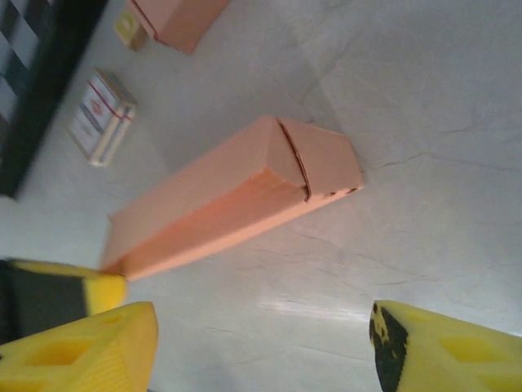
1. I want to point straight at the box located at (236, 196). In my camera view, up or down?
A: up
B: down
A: up
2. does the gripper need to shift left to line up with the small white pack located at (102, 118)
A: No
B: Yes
B: Yes
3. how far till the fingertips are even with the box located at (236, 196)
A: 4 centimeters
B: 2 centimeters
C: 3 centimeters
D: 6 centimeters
D: 6 centimeters
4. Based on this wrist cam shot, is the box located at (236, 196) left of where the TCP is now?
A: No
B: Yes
B: Yes
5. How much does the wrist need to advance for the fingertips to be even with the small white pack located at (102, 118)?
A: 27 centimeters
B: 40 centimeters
A: 27 centimeters
